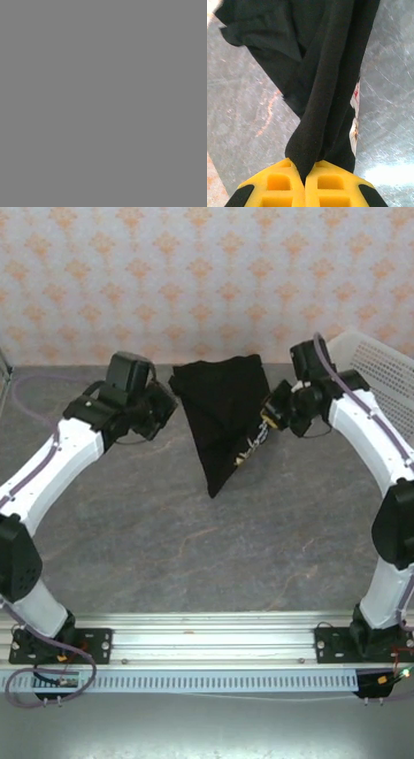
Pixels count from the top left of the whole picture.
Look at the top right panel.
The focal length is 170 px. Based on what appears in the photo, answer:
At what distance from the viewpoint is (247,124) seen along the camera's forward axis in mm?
439

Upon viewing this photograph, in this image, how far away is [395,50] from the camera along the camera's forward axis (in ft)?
0.699

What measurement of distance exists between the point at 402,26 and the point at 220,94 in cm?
46.7

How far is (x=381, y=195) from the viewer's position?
0.277 meters

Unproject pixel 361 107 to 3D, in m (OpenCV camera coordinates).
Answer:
(0.077, 0.005, 0.257)

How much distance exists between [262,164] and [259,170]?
1.11 inches

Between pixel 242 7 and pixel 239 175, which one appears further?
pixel 239 175

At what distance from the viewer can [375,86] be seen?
0.237 meters

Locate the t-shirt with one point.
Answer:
(329, 64)

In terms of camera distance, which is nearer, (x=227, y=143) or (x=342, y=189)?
(x=342, y=189)

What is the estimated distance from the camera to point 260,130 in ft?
1.359

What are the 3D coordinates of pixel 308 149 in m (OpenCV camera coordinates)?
(-0.001, 0.022, 0.080)

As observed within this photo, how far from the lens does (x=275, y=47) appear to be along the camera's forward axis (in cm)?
30.5

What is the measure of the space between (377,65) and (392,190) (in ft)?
0.637

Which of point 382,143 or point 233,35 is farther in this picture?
point 233,35

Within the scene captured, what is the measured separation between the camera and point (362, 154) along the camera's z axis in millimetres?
277

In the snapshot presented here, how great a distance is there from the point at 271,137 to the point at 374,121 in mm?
243

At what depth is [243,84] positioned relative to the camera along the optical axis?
0.403 metres
